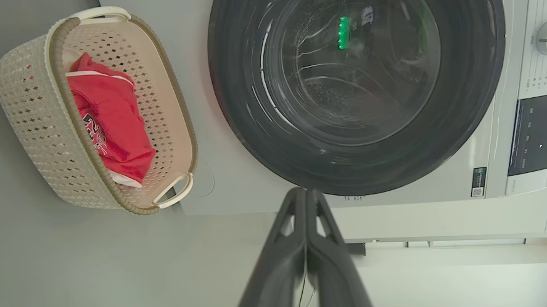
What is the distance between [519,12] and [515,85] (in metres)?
0.112

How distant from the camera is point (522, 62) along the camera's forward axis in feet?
1.416

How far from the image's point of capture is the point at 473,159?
506 mm

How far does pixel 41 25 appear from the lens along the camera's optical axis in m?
0.466

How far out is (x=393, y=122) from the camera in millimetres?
496

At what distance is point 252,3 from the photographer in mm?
440

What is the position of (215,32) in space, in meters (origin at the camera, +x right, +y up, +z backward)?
(-0.082, 0.177, -0.461)

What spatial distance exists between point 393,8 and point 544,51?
0.250 m

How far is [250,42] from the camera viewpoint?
46.7cm

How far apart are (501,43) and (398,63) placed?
0.144m

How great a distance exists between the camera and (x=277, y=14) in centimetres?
45.9

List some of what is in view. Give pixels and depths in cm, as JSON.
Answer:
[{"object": "door", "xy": [356, 63], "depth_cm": 50.0}]

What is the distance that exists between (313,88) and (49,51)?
35.9 cm

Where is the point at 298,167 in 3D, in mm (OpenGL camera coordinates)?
(47, -26, -548)

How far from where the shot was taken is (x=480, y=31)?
0.393 m
